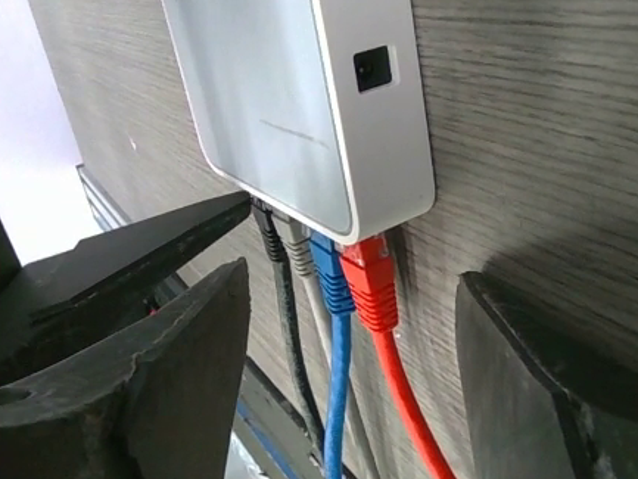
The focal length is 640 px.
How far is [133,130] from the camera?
431mm

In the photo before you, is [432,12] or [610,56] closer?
[610,56]

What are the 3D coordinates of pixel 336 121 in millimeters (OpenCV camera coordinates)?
(4, -25, 132)

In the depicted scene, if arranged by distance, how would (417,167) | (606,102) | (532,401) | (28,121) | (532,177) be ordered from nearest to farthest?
(532,401) → (606,102) → (532,177) → (417,167) → (28,121)

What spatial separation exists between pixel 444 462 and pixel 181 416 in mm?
116

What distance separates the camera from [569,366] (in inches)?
3.30

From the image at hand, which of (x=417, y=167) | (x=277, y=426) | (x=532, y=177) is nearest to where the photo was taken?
(x=532, y=177)

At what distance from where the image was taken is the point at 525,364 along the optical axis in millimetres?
85

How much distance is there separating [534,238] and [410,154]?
34mm

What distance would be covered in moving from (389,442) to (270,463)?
0.202 metres

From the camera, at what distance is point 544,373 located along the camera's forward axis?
3.19 inches

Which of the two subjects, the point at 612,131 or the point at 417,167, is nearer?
the point at 612,131

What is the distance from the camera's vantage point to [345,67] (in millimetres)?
128

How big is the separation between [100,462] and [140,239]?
0.452ft

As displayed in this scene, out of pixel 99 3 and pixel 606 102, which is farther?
pixel 99 3

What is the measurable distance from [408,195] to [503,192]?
0.024m

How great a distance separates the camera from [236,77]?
17.1 cm

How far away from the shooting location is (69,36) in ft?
1.694

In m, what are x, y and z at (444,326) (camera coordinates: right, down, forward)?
(0.034, 0.023, 0.170)

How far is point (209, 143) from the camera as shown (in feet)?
0.696

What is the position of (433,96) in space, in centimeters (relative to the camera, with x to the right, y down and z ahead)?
(2.5, -3.1, 13.6)

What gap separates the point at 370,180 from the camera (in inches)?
5.48

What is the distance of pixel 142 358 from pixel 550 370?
55 mm
